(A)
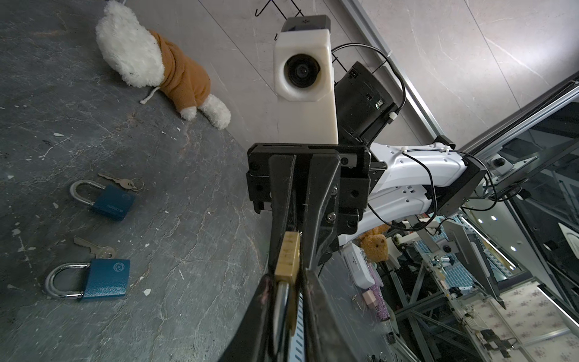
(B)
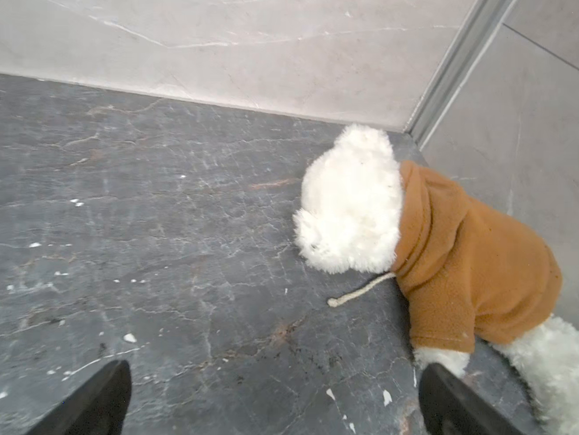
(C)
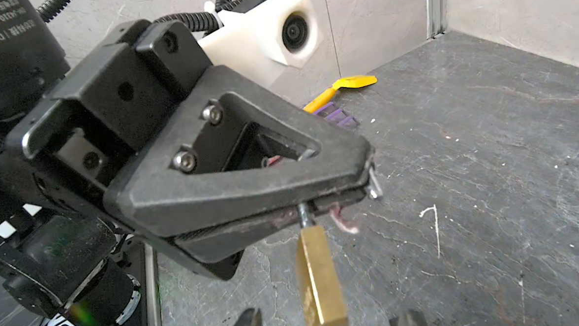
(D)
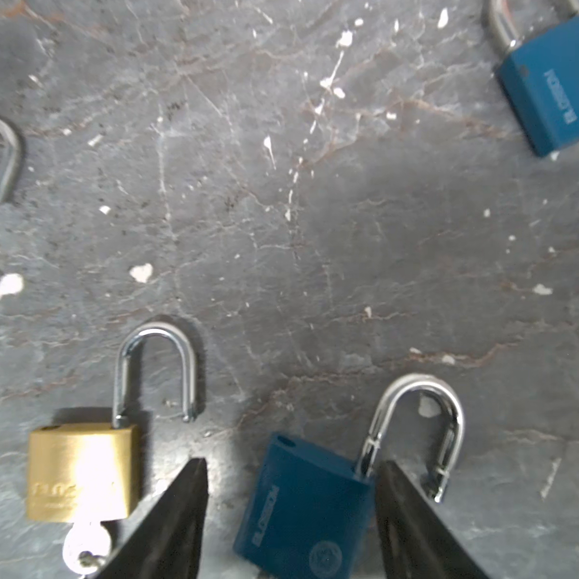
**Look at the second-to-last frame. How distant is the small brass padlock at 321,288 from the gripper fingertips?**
0.017 meters from the fingertips.

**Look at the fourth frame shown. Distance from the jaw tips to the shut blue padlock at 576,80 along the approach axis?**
I'd say 0.059 meters.

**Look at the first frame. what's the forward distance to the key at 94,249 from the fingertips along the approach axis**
Close to 0.108 meters.

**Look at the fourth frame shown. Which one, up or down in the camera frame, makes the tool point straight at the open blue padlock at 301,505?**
Head down to aim at the open blue padlock at 301,505.

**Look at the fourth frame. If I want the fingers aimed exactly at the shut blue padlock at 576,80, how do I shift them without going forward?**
The move is 0.093 meters right and 0.097 meters up.

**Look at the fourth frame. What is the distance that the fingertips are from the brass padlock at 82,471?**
About 0.070 meters from the brass padlock at 82,471.

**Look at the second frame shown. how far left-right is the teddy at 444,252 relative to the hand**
Best guess: 0.140 meters right.

